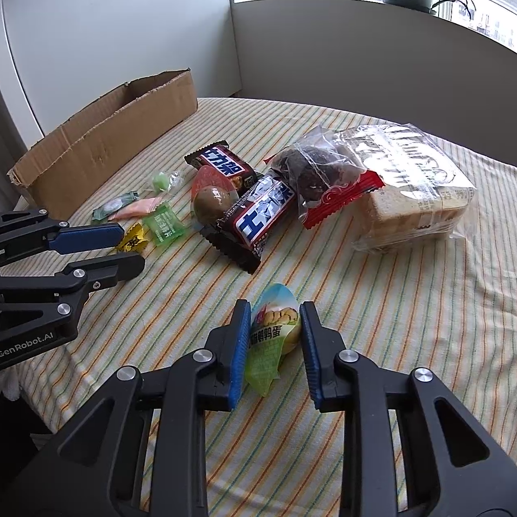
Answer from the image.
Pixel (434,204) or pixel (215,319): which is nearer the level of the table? pixel (215,319)
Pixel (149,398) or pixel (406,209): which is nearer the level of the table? pixel (406,209)
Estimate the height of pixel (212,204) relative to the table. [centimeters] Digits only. 1.6
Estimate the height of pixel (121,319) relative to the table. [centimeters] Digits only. 0.0
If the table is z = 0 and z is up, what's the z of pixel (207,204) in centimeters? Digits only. 1.6
